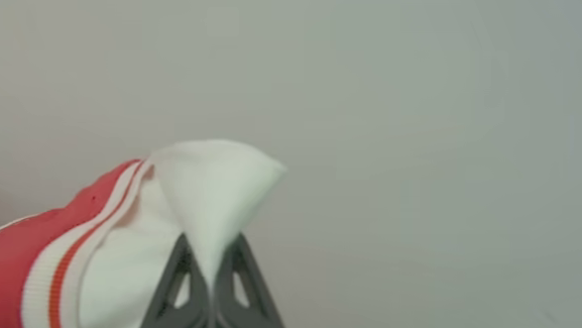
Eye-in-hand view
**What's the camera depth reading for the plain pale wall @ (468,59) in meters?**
approximately 0.23 meters

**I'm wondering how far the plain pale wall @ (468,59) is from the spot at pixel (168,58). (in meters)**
approximately 0.13 meters

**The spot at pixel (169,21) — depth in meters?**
approximately 0.22 meters

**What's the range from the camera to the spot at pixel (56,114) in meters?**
approximately 0.24 meters

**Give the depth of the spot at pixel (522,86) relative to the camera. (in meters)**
approximately 0.23 meters

